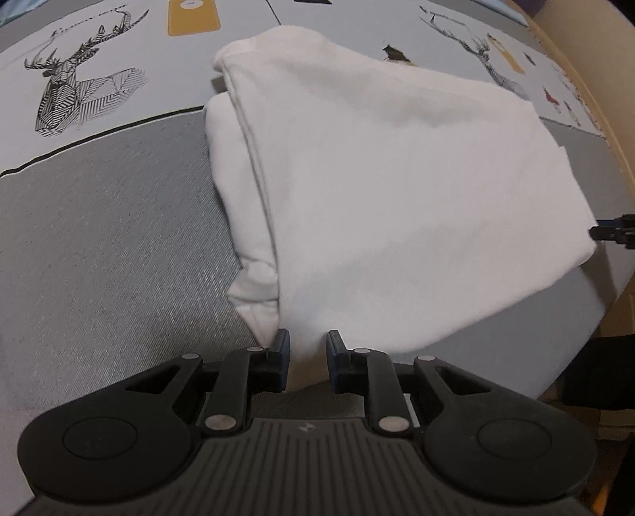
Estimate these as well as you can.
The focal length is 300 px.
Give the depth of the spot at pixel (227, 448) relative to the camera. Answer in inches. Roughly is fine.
Around 2in.
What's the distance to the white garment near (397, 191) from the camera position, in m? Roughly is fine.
The white garment near (397, 191) sits about 0.19m away.
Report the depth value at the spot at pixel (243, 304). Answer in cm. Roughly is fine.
Approximately 17cm.
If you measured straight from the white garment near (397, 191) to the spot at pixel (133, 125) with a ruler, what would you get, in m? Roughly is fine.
roughly 0.20m
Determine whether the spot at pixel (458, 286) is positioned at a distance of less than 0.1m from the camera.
No
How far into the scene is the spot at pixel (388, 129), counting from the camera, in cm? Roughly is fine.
20cm, roughly.
